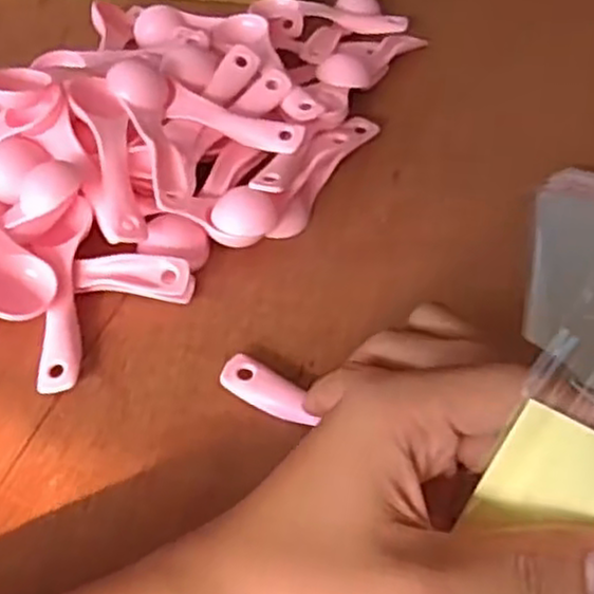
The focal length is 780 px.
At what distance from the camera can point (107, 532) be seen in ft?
1.068

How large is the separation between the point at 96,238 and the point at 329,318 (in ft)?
0.429

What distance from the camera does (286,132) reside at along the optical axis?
1.463ft

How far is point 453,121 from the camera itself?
1.702 ft

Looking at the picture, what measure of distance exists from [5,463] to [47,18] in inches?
14.92

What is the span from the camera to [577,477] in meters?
0.221

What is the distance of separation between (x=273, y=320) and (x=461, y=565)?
8.18 inches

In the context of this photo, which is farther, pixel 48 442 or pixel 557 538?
pixel 48 442

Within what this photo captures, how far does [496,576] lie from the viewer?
209 mm

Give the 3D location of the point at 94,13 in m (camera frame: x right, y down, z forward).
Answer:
(-0.145, -0.203, 0.540)

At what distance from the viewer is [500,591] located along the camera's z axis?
20.9 cm

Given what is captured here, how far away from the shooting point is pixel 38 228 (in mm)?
404

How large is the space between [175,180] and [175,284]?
0.058 metres

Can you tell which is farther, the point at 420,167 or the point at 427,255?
the point at 420,167

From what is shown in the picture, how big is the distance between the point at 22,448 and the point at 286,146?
215 millimetres

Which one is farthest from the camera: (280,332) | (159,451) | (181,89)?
(181,89)

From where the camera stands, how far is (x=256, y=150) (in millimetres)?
458

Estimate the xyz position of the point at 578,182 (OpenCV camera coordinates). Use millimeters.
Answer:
(167, -69, 469)

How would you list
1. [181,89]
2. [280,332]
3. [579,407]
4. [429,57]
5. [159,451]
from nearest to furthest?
[579,407]
[159,451]
[280,332]
[181,89]
[429,57]

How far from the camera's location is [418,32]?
1.928ft

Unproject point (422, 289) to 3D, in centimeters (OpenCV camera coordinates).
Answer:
(6.5, -0.4, 41.2)
